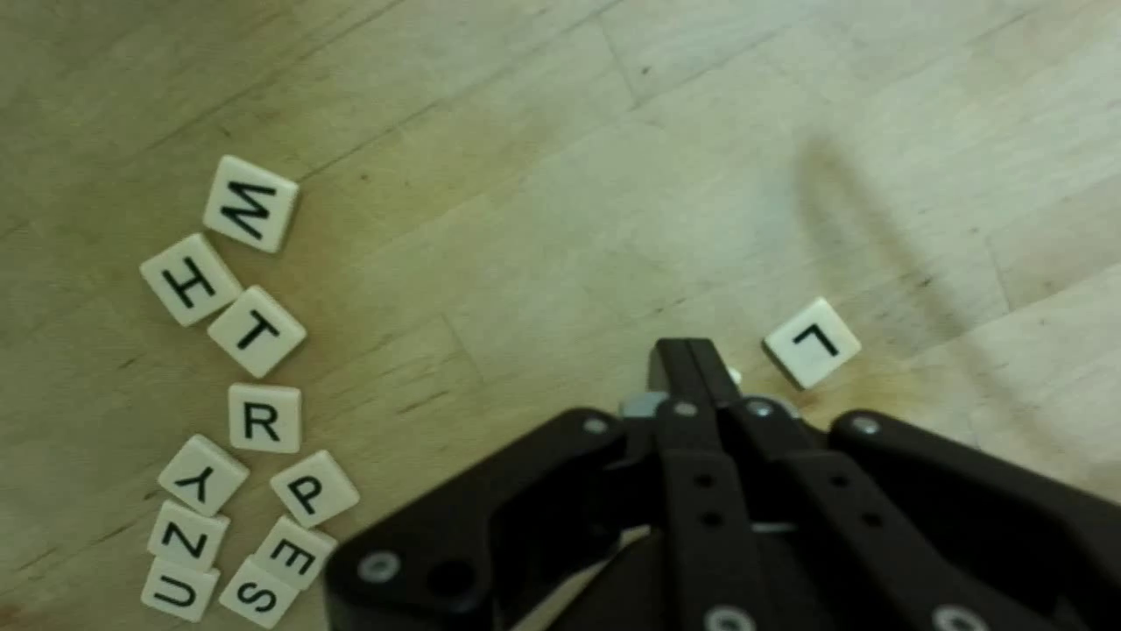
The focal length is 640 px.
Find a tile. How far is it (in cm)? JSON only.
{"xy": [193, 281], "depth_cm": 16.4}
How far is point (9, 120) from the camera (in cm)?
15.7
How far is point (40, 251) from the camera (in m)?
0.166
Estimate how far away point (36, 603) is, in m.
0.199
